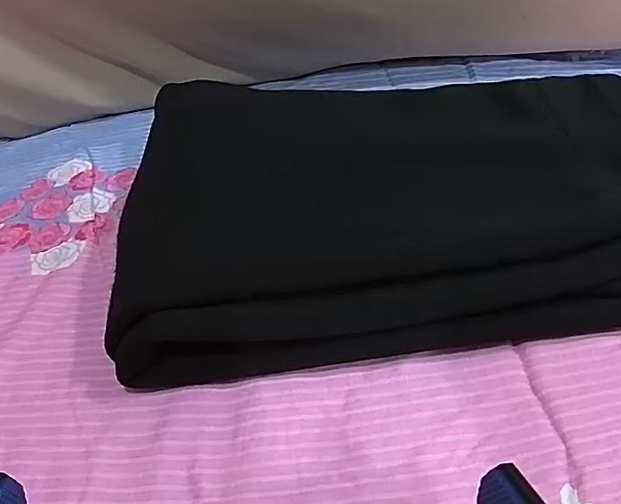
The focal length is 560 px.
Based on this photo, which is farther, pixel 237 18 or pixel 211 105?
pixel 237 18

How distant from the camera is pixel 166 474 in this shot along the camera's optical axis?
7.54 inches

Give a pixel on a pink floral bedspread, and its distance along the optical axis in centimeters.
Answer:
(252,410), 21.5 centimeters

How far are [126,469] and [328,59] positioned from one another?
1.160 feet

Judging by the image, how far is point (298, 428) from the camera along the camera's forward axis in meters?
0.207

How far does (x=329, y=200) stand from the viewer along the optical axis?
25.2 centimetres

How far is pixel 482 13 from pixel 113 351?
1.179ft

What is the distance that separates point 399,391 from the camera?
22.0 centimetres

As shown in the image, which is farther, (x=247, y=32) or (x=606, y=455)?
(x=247, y=32)

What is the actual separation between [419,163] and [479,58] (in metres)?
0.255

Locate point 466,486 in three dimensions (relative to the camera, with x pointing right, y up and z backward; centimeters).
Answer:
(5.8, -8.2, -18.2)

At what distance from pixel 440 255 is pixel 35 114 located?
1.279ft

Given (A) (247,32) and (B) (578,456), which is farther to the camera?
(A) (247,32)

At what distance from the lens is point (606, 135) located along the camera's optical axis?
0.286 metres

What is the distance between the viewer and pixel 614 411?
0.202m

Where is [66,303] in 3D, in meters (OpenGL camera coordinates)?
(-0.129, -0.026, -0.275)

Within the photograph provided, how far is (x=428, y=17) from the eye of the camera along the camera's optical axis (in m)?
0.391

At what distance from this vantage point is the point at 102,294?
0.280 metres
